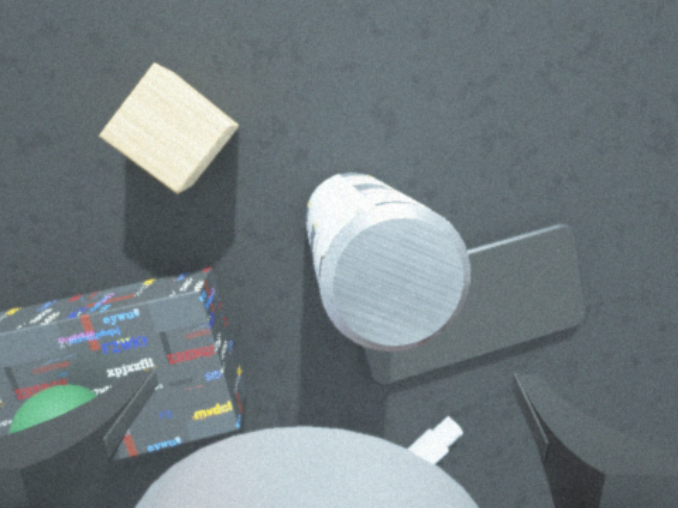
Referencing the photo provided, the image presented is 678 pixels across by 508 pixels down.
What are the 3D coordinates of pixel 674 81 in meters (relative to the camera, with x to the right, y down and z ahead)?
(0.206, -0.106, 0.299)

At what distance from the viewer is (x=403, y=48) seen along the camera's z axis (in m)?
0.28

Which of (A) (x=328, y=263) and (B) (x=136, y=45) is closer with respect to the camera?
(A) (x=328, y=263)

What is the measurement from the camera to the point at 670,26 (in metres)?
0.29

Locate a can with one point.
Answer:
(384, 264)

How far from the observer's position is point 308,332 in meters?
0.31

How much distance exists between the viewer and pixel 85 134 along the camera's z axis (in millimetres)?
275

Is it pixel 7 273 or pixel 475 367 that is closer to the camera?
pixel 7 273

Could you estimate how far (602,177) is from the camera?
309 mm

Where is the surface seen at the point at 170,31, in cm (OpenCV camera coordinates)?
(-8.6, -11.4, 26.7)

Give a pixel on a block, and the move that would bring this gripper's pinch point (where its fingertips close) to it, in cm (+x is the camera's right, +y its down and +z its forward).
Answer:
(168, 129), offset (-7.7, -9.5, 8.5)

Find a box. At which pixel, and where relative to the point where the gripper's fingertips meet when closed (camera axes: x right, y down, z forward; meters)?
(91,354), offset (-0.120, 0.012, 0.103)

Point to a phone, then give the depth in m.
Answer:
[500,304], 0.313 m

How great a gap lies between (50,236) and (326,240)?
7.36 inches

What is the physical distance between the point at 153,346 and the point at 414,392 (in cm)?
16.6

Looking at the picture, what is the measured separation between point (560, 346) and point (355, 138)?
195 millimetres

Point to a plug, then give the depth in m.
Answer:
(437, 440), 0.328 m

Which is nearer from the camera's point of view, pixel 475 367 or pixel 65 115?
pixel 65 115

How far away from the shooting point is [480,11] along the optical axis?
0.916 ft

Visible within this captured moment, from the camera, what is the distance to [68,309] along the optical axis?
26.8 centimetres

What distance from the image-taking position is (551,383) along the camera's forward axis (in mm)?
340

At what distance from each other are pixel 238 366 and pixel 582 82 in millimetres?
267
